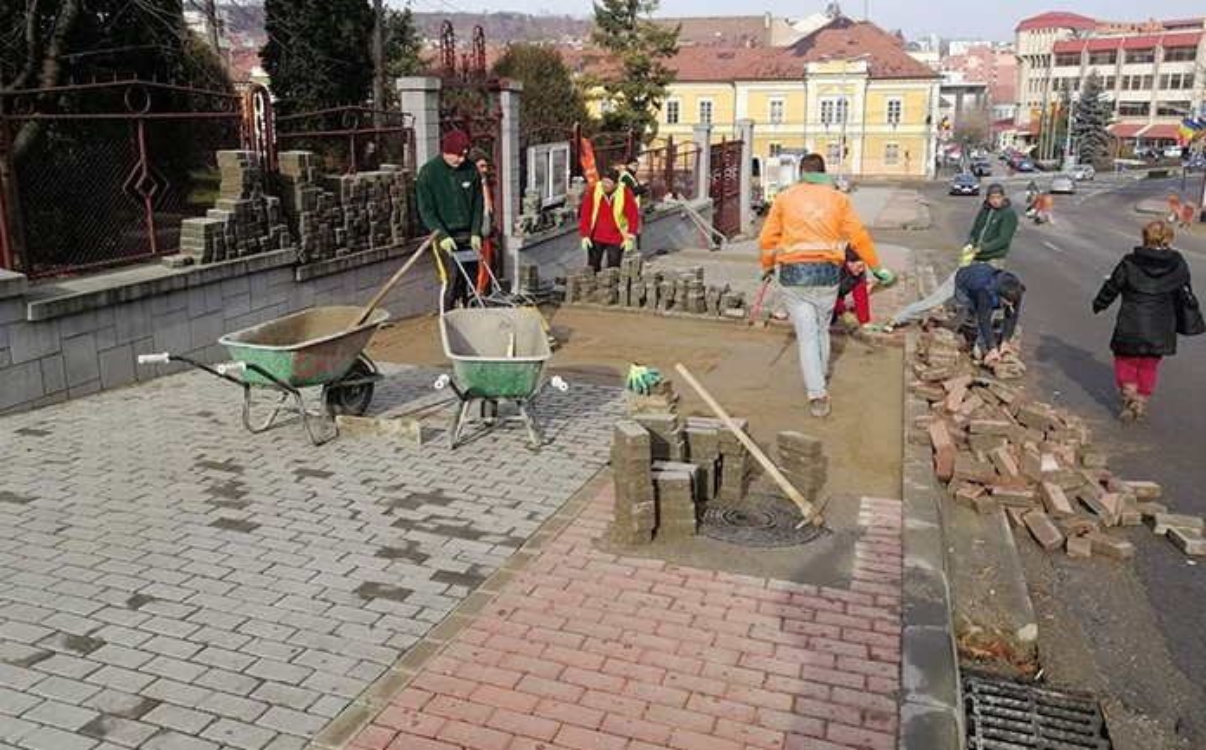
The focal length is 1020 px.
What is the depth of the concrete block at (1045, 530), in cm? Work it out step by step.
Opposite edges: (1027, 511), (1058, 548)
True size ~ 29.7 cm
Size in pixels = sqrt((1058 - 1027)**2 + (548 - 511)**2) = 48 px
Depth = focal length * true size / size in pixels = 1020 * 29.7 / 48 = 631.1 cm
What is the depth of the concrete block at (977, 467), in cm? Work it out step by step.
Opposite edges: (952, 472), (995, 473)
True size ~ 28.2 cm
Size in pixels = sqrt((995 - 952)**2 + (473 - 472)**2) = 43 px
Depth = focal length * true size / size in pixels = 1020 * 28.2 / 43 = 668.9 cm
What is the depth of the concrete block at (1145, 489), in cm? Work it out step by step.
Opposite edges: (1126, 486), (1161, 487)
True size ~ 23.4 cm
Size in pixels = sqrt((1161 - 1126)**2 + (487 - 486)**2) = 35 px
Depth = focal length * true size / size in pixels = 1020 * 23.4 / 35 = 681.9 cm
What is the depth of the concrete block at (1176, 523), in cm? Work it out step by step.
Opposite edges: (1153, 524), (1205, 524)
True size ~ 33.0 cm
Size in pixels = 1205 - 1153 = 52 px
Depth = focal length * true size / size in pixels = 1020 * 33.0 / 52 = 647.3 cm
